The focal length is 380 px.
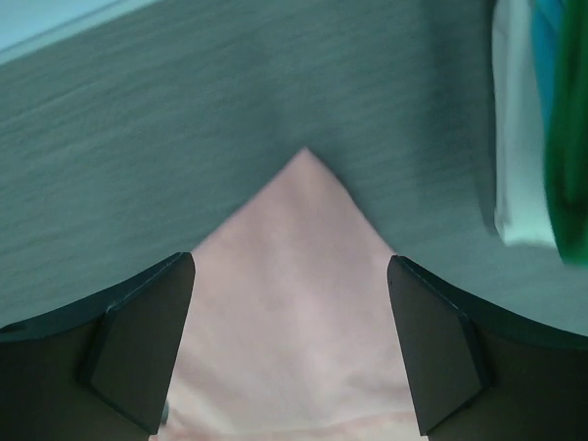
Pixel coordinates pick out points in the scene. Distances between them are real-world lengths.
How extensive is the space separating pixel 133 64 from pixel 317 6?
0.128 metres

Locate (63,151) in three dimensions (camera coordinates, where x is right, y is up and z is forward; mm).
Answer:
(-166, 50, 273)

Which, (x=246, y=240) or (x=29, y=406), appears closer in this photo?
(x=29, y=406)

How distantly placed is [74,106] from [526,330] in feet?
0.975

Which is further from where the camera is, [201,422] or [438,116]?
[201,422]

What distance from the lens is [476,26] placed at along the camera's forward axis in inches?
8.50

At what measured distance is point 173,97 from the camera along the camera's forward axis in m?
0.254

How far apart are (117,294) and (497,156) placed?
210mm

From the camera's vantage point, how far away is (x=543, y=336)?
68mm

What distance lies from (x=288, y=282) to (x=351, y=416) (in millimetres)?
97

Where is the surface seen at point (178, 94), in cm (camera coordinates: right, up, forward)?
(-7.7, 8.4, 25.3)

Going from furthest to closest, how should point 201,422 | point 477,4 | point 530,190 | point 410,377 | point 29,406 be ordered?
1. point 201,422
2. point 477,4
3. point 530,190
4. point 410,377
5. point 29,406

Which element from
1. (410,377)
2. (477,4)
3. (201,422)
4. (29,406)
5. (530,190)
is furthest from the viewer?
(201,422)

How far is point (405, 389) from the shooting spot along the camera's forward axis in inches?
9.48

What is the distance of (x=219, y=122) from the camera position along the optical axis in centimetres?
24.9

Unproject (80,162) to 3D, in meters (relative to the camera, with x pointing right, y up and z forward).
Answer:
(-0.152, 0.041, 0.271)

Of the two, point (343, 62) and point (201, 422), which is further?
point (201, 422)

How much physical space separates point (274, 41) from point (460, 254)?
0.570 feet

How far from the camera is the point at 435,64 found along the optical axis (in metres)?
0.222

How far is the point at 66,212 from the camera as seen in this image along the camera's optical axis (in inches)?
10.90

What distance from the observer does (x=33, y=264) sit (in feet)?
0.939

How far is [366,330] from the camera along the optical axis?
0.242 metres

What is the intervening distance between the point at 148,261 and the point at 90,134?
9.9 centimetres
